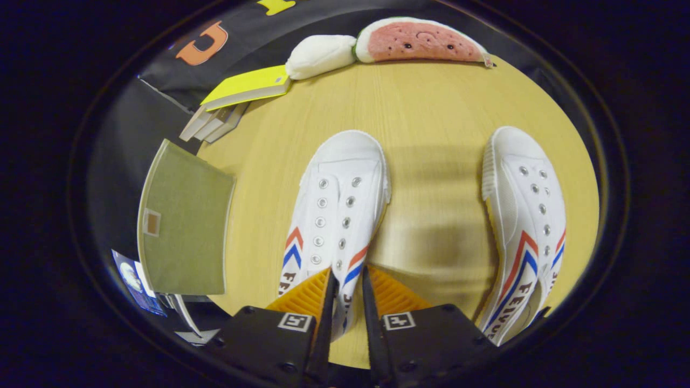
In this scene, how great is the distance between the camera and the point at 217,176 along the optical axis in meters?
0.231

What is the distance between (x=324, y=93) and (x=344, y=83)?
0.046m

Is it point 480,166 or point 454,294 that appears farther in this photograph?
point 480,166

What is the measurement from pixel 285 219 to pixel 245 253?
10.2 centimetres

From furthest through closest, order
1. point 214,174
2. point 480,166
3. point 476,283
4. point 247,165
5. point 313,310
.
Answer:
point 247,165
point 214,174
point 480,166
point 476,283
point 313,310

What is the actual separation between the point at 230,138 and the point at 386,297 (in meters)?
0.498

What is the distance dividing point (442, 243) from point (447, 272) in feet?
0.107

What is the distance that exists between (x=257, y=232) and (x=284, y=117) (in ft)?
0.801

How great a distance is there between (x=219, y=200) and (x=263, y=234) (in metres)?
0.118

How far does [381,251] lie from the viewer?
0.155 m

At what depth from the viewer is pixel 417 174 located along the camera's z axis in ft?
0.559

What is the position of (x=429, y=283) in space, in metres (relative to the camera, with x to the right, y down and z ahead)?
(0.072, 0.090, 0.127)

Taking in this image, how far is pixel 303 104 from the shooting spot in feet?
0.912

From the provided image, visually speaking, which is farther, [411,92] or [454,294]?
[411,92]

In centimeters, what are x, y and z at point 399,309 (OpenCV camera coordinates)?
(2.7, 7.1, 7.3)

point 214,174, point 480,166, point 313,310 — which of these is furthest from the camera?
point 214,174

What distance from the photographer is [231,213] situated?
0.831 ft

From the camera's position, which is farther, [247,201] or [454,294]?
[247,201]

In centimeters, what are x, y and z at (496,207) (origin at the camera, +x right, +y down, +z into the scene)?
(11.6, 0.9, 10.1)

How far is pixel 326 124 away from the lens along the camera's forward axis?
237 mm

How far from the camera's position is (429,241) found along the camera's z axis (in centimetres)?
14.3

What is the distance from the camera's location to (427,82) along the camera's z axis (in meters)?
0.209

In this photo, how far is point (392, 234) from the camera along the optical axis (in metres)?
0.158
